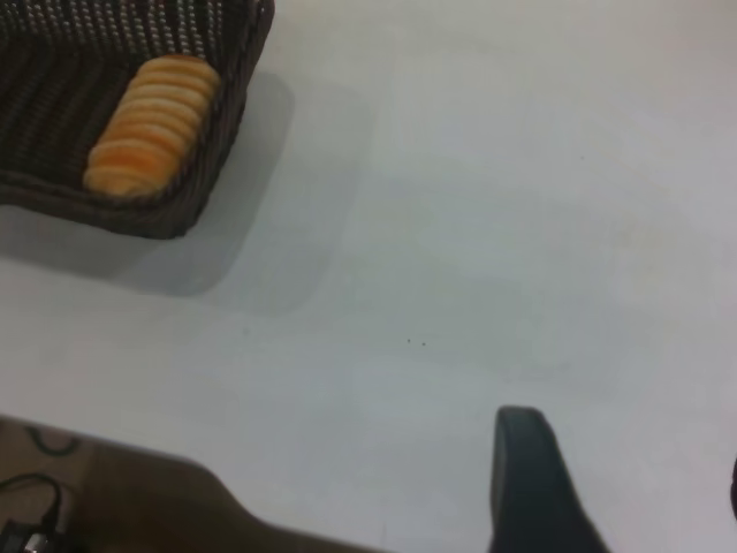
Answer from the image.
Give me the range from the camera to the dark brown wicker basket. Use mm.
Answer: 554
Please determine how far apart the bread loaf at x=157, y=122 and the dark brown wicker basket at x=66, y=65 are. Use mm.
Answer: 173
